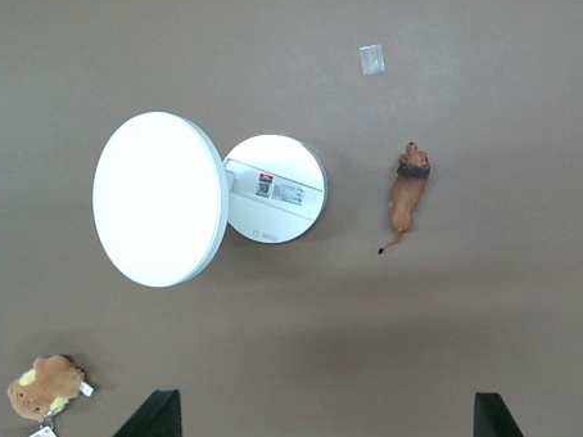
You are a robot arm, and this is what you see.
vertical offset, wrist-cam image, gripper line to the lion statue
(in inches)
2.0 up

How much lateral travel brings the tool tip in line with the white disc stand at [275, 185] in inches?
3.3 to the left

how much do we shift the wrist sideways to center the fingers on the lion statue
(in inches)
2.3 to the right

Report the distance the lion statue lies ahead of the fingertips along the gripper's heading. (in inches) Digits only.
14.4

How far does the white disc stand lie from the point of view of this shot in inches? Digits only.
21.2

